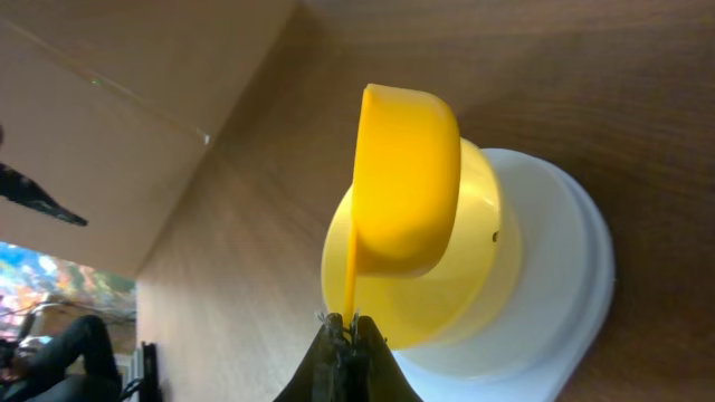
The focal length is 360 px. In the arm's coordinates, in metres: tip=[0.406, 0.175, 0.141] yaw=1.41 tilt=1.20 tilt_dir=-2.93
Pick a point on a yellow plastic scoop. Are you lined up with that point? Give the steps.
Yellow plastic scoop: at (406, 179)
Going straight down, the gripper lands at: (540, 390)
Gap right in the image: about 0.018 m (as if seen from straight overhead; perspective puts the point's pixel left of the landing spot)
Gap up in the image: about 0.044 m
Image right, in the arm's axes = (cos(yaw), sin(yaw)) = (cos(1.41), sin(1.41)) = (0.160, 0.987)
Image up, in the arm's axes = (-sin(yaw), cos(yaw)) = (-0.987, 0.160)
Move = gap right * image right + gap up * image up = 0.018 * (0.160, 0.987) + 0.044 * (-0.987, 0.160) = (-0.041, 0.025) m
New position = tip + move = (0.406, 0.175) + (-0.041, 0.025) = (0.365, 0.200) m
Length of the move = sqrt((-0.041)^2 + 0.025^2) = 0.048 m
Lined up (within 0.02 m)? 0.048 >= 0.02, so no
